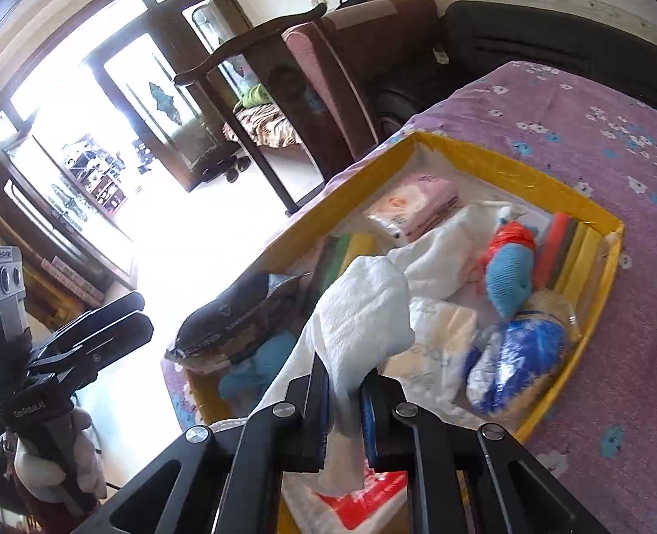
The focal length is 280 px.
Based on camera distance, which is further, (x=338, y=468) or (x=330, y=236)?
(x=330, y=236)

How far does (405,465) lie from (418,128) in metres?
0.382

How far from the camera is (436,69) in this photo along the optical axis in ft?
3.497

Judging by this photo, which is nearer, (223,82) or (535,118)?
(535,118)

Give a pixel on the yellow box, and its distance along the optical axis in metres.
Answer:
(512,171), 0.203 metres

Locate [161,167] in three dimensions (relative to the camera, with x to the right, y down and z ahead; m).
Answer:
(-1.799, -1.091, 2.524)

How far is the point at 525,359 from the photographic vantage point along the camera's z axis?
12.2 centimetres

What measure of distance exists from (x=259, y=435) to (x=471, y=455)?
6.0cm

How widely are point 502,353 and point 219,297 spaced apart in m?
0.200

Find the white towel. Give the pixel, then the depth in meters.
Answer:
(367,312), 0.102 meters

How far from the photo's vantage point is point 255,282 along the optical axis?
213 mm

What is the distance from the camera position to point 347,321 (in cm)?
10.3

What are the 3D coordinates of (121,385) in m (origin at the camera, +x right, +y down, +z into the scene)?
(-1.454, 0.795, 1.443)

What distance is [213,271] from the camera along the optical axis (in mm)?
1673

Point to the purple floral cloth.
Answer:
[573,116]

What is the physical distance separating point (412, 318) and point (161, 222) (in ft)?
10.125

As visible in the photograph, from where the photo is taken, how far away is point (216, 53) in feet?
1.661

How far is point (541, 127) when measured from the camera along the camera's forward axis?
265 millimetres

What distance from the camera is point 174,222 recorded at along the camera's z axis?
243.6cm

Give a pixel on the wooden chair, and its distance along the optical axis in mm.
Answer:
(251, 51), 548 mm

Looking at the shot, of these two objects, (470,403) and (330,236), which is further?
(330,236)
